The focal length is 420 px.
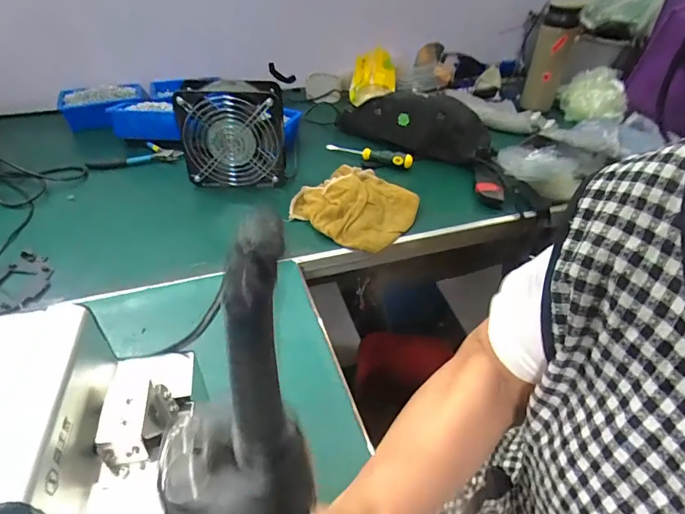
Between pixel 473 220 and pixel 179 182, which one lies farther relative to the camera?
pixel 179 182

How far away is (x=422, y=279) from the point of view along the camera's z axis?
1.36m

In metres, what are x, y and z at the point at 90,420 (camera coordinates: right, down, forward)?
(-0.170, 0.110, 0.284)

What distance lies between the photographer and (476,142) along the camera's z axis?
77.9 centimetres

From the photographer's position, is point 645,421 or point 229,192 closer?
point 645,421

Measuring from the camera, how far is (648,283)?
21.8cm

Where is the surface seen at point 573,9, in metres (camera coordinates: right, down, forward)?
(0.442, -0.474, 0.808)

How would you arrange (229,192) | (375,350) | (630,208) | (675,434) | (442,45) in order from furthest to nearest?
(442,45)
(375,350)
(229,192)
(630,208)
(675,434)

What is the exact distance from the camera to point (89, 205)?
0.65 m

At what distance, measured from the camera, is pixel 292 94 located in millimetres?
1042

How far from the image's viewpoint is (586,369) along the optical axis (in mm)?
259

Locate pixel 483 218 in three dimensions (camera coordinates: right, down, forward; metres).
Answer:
(0.208, -0.057, 0.624)

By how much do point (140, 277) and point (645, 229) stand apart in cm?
69.3

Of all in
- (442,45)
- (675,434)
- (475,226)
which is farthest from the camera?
(442,45)

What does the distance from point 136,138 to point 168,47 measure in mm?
1000

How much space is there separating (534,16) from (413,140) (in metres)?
0.59

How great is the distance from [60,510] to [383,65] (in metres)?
0.94

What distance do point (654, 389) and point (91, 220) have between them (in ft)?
2.36

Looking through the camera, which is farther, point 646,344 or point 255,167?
point 255,167

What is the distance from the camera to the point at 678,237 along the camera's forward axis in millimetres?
209

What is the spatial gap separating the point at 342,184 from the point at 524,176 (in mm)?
290

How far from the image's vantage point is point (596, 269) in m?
0.24

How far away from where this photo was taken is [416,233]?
59.7 cm
